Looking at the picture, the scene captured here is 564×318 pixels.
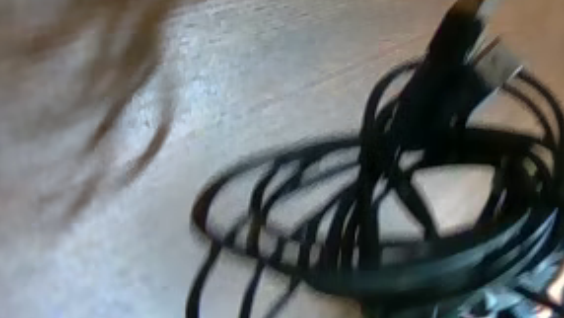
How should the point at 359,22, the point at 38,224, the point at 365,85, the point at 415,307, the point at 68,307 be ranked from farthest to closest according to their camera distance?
the point at 365,85, the point at 359,22, the point at 68,307, the point at 38,224, the point at 415,307

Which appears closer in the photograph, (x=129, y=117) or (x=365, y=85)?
(x=129, y=117)

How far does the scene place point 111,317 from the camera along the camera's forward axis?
0.240 m

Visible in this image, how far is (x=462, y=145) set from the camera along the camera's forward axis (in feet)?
0.663

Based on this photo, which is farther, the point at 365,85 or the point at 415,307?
the point at 365,85

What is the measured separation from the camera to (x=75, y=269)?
0.219m

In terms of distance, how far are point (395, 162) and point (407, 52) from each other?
145 millimetres

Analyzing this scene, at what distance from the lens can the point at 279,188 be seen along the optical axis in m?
0.292

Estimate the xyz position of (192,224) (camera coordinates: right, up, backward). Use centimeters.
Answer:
(-3.2, -2.4, -25.4)

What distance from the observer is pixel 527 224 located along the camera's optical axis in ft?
0.584

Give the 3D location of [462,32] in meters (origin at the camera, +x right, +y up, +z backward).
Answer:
(0.057, 0.040, -0.197)

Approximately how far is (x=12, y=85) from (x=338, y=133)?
16.5cm

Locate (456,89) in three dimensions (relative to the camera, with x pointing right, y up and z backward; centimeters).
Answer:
(5.6, 2.2, -19.9)

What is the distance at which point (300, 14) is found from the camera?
9.92 inches

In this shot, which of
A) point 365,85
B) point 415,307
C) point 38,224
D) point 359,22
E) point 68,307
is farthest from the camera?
point 365,85

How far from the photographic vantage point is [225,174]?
257 millimetres

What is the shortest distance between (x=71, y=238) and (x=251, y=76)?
3.23 inches

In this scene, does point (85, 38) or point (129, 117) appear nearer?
point (85, 38)

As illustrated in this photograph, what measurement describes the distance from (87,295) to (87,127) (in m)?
0.061

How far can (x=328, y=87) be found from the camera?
28.8 cm

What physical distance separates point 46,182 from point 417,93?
11.2 cm

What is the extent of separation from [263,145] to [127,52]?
8.4 centimetres

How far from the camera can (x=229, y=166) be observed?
0.257 m
